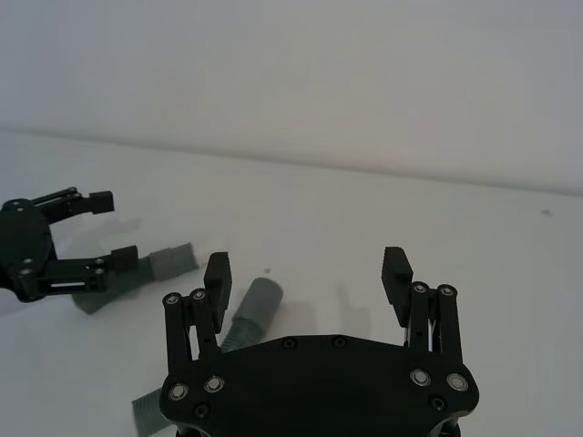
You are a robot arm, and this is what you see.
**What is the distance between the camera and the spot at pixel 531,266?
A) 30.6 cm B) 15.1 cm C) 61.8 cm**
A) 30.6 cm

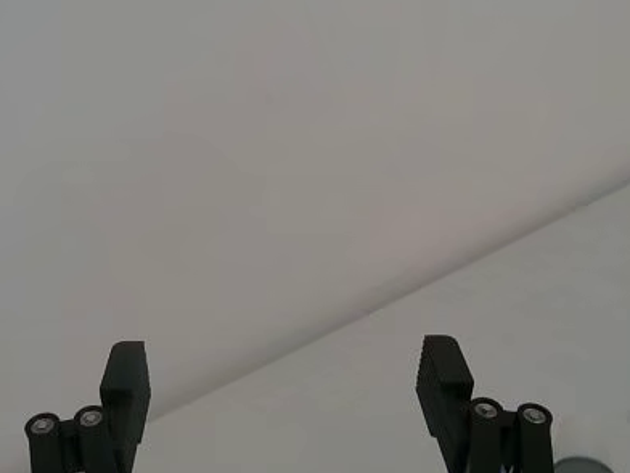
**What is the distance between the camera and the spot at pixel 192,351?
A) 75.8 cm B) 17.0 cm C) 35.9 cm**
C) 35.9 cm

